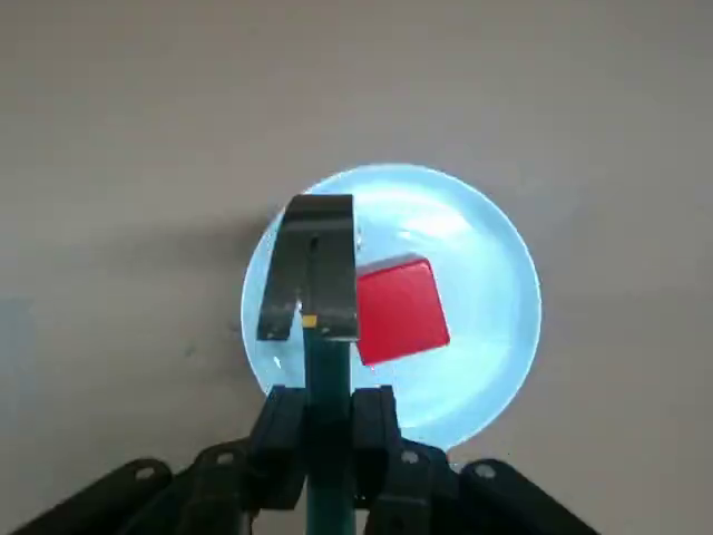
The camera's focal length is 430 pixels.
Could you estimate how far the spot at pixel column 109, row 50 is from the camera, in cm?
27cm
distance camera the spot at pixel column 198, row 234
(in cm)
28cm
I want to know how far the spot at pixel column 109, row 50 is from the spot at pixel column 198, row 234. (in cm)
13cm
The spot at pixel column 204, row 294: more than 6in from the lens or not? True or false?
true
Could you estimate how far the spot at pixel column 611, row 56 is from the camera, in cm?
27cm
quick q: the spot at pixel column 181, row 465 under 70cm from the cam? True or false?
true
